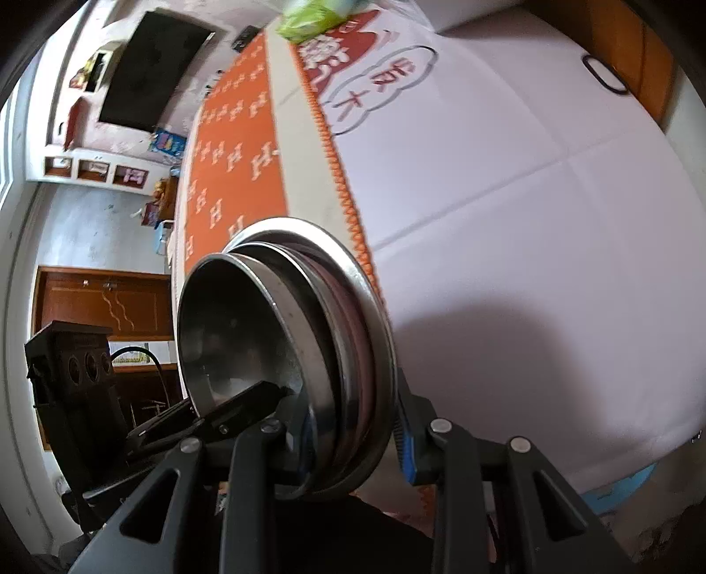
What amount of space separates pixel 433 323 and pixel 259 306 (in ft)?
0.378

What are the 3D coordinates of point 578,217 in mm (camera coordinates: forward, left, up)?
(121, -142, 54)

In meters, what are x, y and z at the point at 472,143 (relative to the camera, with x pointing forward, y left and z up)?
(0.163, -0.089, 0.121)

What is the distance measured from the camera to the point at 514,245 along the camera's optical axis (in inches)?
5.86

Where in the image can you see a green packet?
(313, 17)

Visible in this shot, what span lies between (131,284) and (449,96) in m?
3.911

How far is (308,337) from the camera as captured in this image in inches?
3.24

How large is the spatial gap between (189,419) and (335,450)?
14.3 cm

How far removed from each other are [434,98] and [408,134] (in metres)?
0.046

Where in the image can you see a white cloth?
(529, 198)

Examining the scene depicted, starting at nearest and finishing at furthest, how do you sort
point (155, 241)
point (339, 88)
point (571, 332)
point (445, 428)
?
point (445, 428), point (571, 332), point (339, 88), point (155, 241)

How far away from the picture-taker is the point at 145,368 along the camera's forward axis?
246.9 centimetres

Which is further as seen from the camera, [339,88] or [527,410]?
[339,88]

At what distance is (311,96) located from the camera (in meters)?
0.281

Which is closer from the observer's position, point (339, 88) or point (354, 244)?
point (354, 244)

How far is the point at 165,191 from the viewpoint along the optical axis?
193.8 cm

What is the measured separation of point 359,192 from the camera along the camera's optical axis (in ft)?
0.741

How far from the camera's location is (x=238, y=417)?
119 millimetres

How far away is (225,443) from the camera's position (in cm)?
7.0
